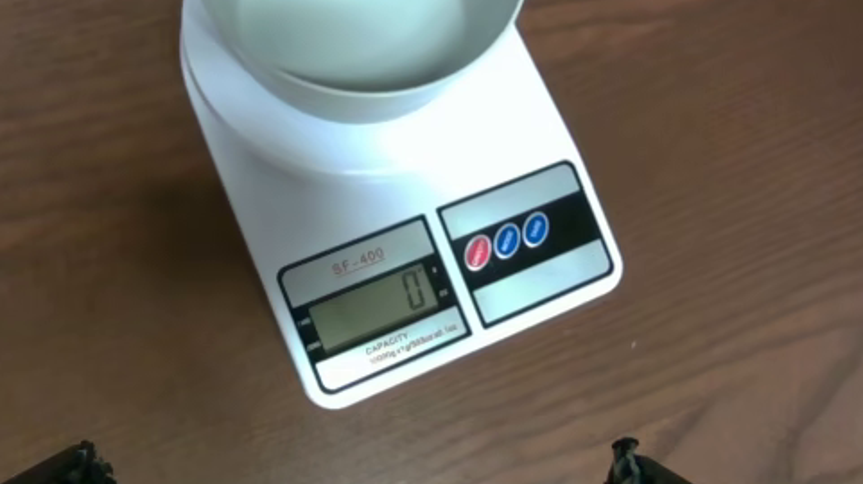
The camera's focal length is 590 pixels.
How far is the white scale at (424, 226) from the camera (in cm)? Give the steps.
Physical size ≈ 15.0 cm
Edges: (233, 209), (543, 85)
Apparent size = √((543 − 233)² + (209 − 85)²) = 334 px
Distance = focal length × physical size ÷ apparent size = 590 × 15.0 ÷ 334 = 26.5 cm
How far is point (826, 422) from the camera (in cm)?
27.0
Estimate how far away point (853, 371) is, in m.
0.277
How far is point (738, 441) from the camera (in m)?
0.264
